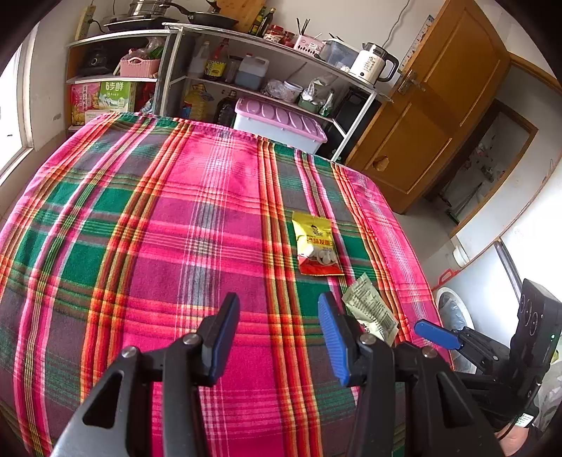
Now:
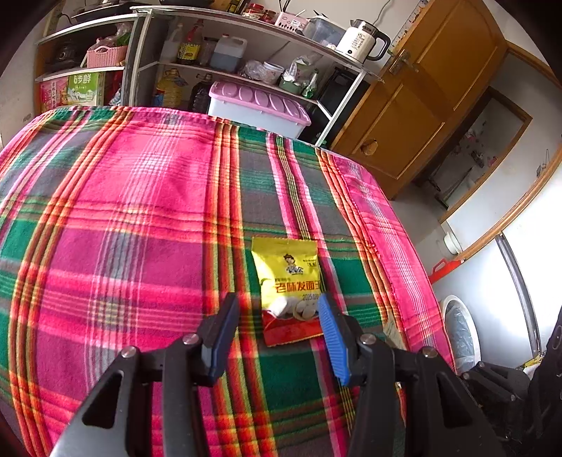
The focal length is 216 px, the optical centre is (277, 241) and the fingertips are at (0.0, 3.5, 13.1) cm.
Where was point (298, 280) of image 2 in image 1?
[319, 238]
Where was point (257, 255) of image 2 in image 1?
[295, 222]
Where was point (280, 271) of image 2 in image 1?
[309, 232]
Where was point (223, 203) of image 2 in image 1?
[270, 194]
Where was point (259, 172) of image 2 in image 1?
[291, 177]
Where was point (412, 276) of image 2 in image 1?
[404, 258]
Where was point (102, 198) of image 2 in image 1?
[187, 181]
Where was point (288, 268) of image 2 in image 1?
[314, 231]
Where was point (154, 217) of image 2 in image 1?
[228, 197]
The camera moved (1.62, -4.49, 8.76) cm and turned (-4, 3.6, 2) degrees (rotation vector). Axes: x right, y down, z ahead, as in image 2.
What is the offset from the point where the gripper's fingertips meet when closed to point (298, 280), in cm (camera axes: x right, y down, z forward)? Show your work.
In image 1: (319, 238)
Lens distortion: small
Without the rotation = (319, 238) rotated by (4, -3.6, -2) degrees = (305, 222)
Disparity in y = 222 − 280 = -58 px
Pixels from centre = 222 − 241 = -19 px
Depth = (focal length × move down − pixels from centre × move ahead) ÷ disparity = (216 × (-4.49) − (-19) × 8.76) ÷ (-58) = (-969.84 − (-166.44)) ÷ (-58) = -803.4 ÷ (-58) = 13.9 cm
Right of the camera = (x − centre x) × depth ÷ focal length = (298 − 277) × 13.9 ÷ 216 = 1.4 cm
Down from the camera = (y − centre y) × depth ÷ focal length = (280 − 241) × 13.9 ÷ 216 = 2.5 cm
Offset = (right, down, depth) − fingertips = (1.4, 2.5, 13.9) − (0.0, 3.5, 13.1) = (1.4, -1.0, 0.8) cm
Is that point where the fingertips would close? maybe
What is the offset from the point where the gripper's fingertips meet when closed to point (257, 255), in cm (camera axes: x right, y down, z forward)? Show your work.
In image 1: (295, 222)
Lens distortion: small
Without the rotation = (295, 222) rotated by (4, -3.6, -2) degrees = (281, 206)
Disparity in y = 206 − 255 = -49 px
Pixels from centre = 206 − 241 = -35 px
Depth = (focal length × move down − pixels from centre × move ahead) ÷ disparity = (216 × (-4.49) − (-35) × 8.76) ÷ (-49) = (-969.84 − (-306.6)) ÷ (-49) = -663.24 ÷ (-49) = 13.5 cm
Right of the camera = (x − centre x) × depth ÷ focal length = (257 − 277) × 13.5 ÷ 216 = -1.2 cm
Down from the camera = (y − centre y) × depth ÷ focal length = (255 − 241) × 13.5 ÷ 216 = 0.9 cm
Offset = (right, down, depth) − fingertips = (-1.2, 0.9, 13.5) − (0.0, 3.5, 13.1) = (-1.2, -2.6, 0.4) cm
Is that point where the fingertips would close? no
